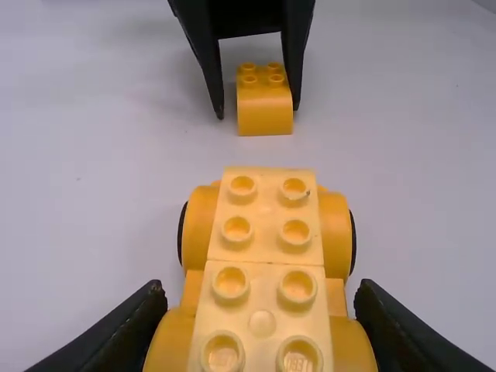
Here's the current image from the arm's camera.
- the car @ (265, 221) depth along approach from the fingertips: 0.5 cm
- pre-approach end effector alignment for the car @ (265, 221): right 0.3 cm / up 2.5 cm
